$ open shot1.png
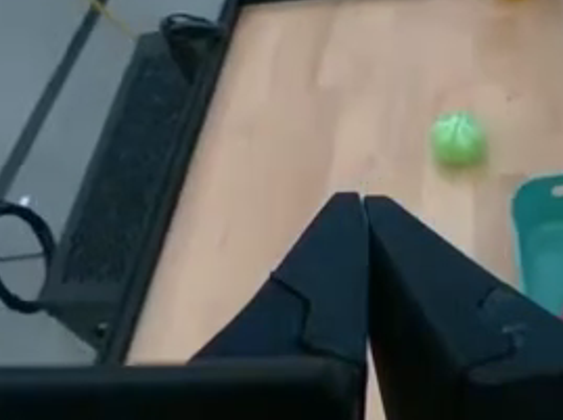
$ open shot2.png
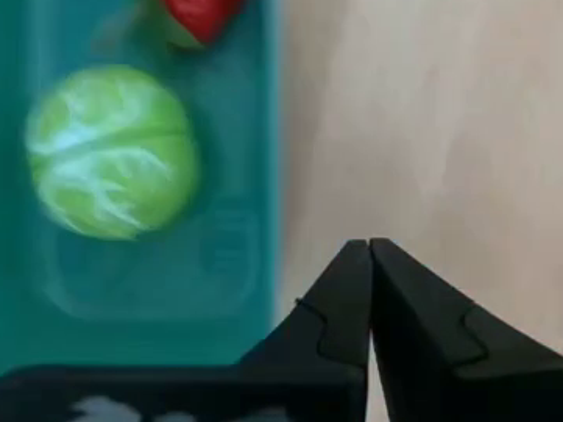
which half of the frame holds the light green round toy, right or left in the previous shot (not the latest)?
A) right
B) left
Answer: A
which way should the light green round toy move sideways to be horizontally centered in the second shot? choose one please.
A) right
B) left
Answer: A
